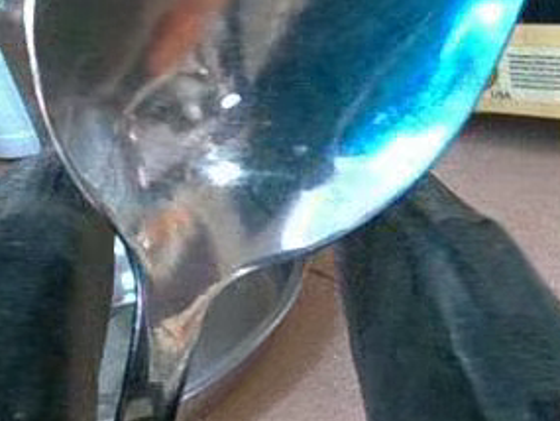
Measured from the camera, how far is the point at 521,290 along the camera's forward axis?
0.07 meters

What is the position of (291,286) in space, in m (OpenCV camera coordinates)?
(0.003, 0.026, 0.275)

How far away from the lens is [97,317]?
80 millimetres

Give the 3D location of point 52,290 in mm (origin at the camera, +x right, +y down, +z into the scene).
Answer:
(-21, 7, 70)

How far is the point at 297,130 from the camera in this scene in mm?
90

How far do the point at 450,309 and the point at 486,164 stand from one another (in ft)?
0.95

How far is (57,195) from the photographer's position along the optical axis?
0.08 metres

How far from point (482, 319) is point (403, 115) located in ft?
0.10

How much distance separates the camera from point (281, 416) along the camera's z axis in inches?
10.18

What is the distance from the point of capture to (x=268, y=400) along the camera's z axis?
26.5 cm

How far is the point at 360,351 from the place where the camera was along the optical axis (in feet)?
0.31

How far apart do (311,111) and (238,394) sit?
0.20m

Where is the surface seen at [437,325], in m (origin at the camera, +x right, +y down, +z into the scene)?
(0.013, 0.010, 0.071)

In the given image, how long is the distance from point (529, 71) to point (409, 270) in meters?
0.25

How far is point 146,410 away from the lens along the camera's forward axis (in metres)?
0.08

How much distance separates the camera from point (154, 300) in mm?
80
